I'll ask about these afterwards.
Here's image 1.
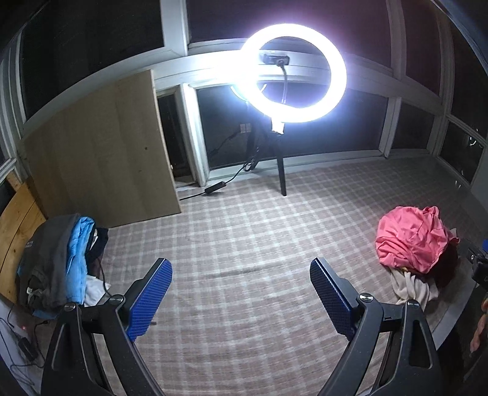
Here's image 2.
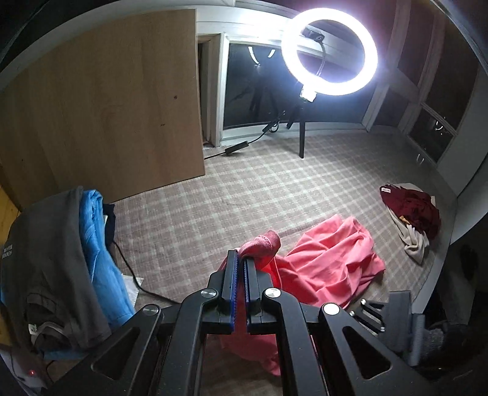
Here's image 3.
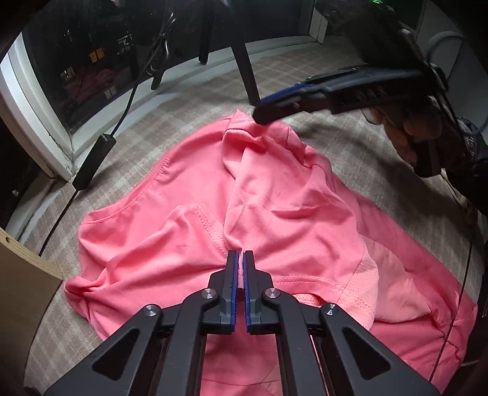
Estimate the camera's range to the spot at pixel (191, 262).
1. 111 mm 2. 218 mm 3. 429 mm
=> 1
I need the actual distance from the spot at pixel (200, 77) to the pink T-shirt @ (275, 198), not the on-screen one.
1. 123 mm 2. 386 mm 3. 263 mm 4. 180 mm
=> 3
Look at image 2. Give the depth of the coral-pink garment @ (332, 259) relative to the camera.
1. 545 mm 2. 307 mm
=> 2
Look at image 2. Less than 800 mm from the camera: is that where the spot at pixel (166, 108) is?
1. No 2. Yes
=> 2
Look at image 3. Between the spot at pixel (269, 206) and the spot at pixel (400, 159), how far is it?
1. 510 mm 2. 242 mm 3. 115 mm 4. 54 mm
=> 2
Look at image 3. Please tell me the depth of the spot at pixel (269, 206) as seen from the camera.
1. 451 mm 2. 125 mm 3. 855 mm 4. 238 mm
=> 2
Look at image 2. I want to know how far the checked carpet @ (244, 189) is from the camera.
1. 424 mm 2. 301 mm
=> 1
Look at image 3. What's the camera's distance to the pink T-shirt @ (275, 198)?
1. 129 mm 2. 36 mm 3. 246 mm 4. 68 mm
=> 1
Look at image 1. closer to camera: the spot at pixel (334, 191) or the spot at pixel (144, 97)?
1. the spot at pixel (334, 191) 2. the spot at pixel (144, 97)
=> 2
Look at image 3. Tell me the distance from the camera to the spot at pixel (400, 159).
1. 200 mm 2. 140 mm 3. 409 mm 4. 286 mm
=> 1
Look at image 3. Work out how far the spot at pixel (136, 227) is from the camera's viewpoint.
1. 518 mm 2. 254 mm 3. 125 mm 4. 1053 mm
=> 3
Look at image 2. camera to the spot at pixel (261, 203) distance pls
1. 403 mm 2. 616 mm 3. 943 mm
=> 1
